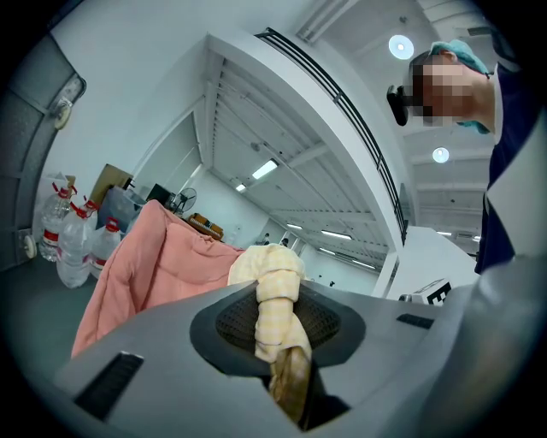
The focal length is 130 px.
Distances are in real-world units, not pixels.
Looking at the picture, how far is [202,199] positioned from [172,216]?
194.64 inches

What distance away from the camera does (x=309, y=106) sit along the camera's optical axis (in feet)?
3.575

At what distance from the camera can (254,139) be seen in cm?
242.6

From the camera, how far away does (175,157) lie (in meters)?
2.470

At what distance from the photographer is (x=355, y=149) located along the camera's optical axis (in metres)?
1.411

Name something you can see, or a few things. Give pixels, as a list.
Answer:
- cloth (278, 312)
- pink seat (146, 265)

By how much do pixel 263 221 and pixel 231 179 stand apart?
2340 millimetres

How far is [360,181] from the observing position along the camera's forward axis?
1.644 m

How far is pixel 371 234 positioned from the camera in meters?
3.262

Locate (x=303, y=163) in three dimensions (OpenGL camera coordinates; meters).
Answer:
(0.617, 1.039, -2.384)

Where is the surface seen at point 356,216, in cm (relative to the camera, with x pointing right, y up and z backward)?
(201.4, 0.2, -276.2)

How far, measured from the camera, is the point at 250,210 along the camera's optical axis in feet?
18.696

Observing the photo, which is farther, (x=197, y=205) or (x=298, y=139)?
(x=197, y=205)

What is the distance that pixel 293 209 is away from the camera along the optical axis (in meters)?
4.930

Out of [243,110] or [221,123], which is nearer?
[243,110]

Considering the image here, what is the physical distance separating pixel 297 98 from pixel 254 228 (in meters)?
5.116

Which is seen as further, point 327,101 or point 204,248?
point 327,101

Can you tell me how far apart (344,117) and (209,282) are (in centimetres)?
213.3
